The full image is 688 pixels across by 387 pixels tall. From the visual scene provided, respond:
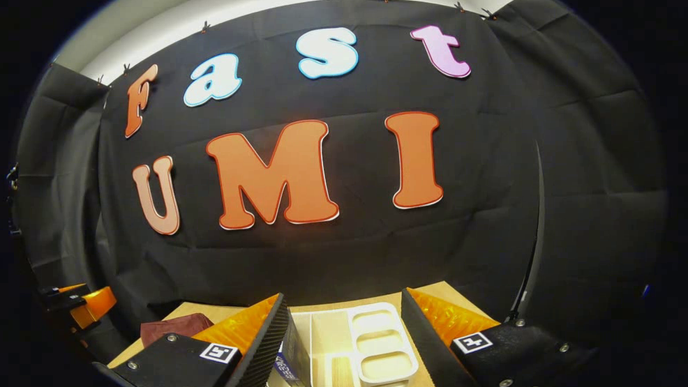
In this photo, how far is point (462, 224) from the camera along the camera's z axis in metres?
0.63

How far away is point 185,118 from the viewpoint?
1.729ft

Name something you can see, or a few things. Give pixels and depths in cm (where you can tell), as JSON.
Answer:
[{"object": "dark book", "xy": [297, 365]}, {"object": "schoolbag", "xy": [172, 327], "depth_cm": 38.2}, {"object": "bookshelf", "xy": [374, 358], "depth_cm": 28.4}]

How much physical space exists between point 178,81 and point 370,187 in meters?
0.76

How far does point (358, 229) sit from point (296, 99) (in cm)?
43.6

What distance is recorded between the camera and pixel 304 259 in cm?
63.3

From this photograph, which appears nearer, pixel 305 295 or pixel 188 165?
pixel 188 165

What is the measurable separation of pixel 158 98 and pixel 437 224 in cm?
105.4

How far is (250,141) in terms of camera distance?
0.55m

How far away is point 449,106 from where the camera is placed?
1.816 ft

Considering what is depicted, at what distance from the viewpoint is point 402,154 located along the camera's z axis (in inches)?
22.32

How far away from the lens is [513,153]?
0.58 metres

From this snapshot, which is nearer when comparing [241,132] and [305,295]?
[241,132]

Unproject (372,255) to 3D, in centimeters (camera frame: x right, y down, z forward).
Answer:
(8.8, 20.9, 64.0)

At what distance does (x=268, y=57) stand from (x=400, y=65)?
386 mm

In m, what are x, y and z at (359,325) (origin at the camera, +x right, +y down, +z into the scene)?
(0.035, 0.298, 0.374)

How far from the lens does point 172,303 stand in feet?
2.07
